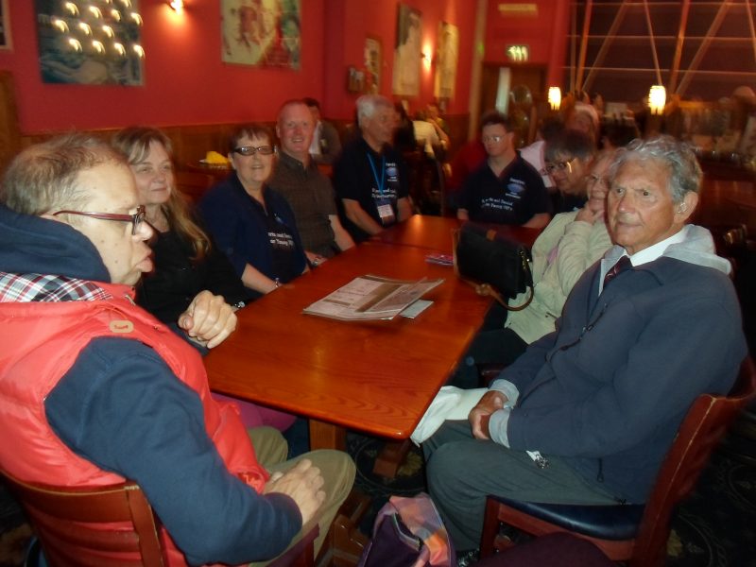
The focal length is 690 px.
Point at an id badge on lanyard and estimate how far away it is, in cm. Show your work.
Position in the image: (382, 198)
Endpoints: (369, 153), (387, 225)
Size in the image = sqrt((387 - 369)**2 + (225 - 153)**2) = 74 px
Physical size ~ 34.3 cm
Depth = focal length * physical size / size in the image = 690 * 34.3 / 74 = 319.8 cm
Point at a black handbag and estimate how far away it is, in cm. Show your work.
Position in the image: (492, 264)
Endpoints: (455, 231), (532, 300)
Size in the image = sqrt((532 - 455)**2 + (300 - 231)**2) = 103 px
Physical size ~ 29.5 cm
Depth = focal length * physical size / size in the image = 690 * 29.5 / 103 = 197.6 cm
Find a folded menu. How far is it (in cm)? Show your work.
Position in the image: (370, 299)
Endpoints: (302, 311), (442, 282)
Size in the image = sqrt((442 - 302)**2 + (311 - 282)**2) = 143 px
Physical size ~ 37.5 cm
Depth = focal length * physical size / size in the image = 690 * 37.5 / 143 = 180.9 cm
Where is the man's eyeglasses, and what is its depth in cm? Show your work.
Position in the image: (112, 216)
Endpoints: (53, 213), (144, 219)
Size in the image = sqrt((144 - 53)**2 + (219 - 213)**2) = 91 px
Physical size ~ 15.5 cm
Depth = focal length * physical size / size in the image = 690 * 15.5 / 91 = 117.5 cm
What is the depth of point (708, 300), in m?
1.31
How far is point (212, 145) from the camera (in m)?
4.25
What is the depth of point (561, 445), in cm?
142.3
